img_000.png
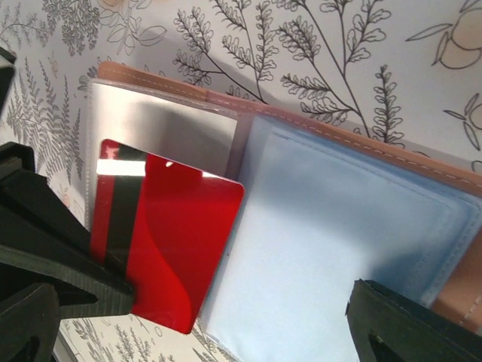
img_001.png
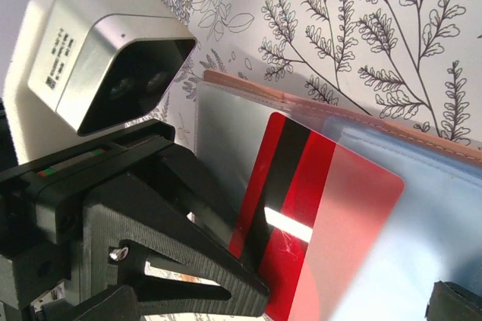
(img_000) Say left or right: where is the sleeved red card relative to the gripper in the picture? left
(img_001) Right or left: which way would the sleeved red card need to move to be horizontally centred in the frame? left
